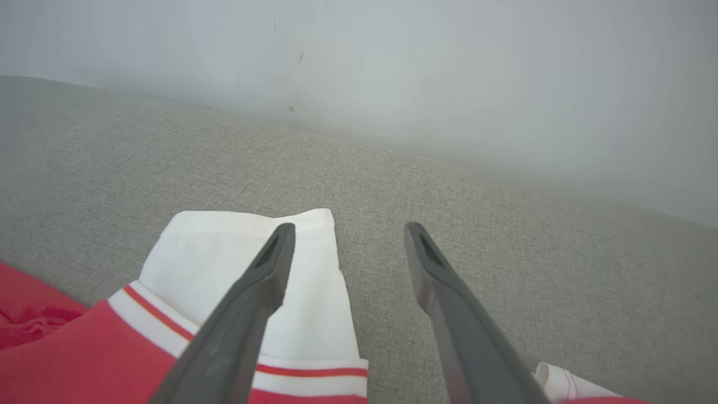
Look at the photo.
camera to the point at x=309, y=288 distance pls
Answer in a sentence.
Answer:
The photo places the point at x=309, y=288 at a depth of 17.3 cm.
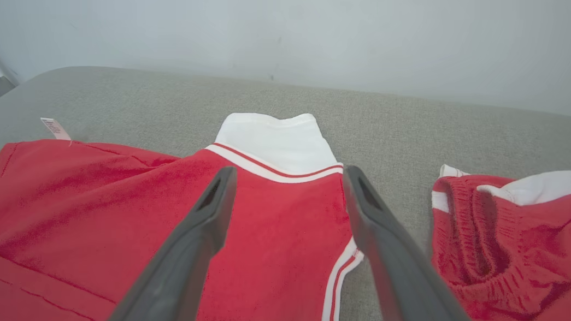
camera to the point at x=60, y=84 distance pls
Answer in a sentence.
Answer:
The photo places the point at x=60, y=84 at a depth of 48.5 cm.
